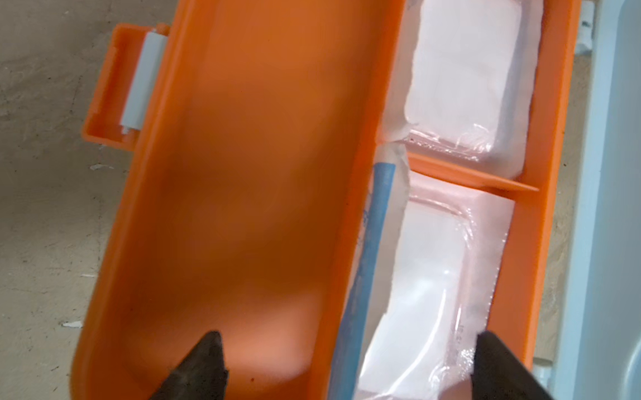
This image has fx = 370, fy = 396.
measured depth of the gauze packet near (467, 55) - 0.16 metres.
the spot at (50, 135) z-depth - 0.24 metres.
camera-to-spot at (541, 135) distance - 0.15 metres.
the spot at (105, 102) z distance from camera - 0.15 metres.
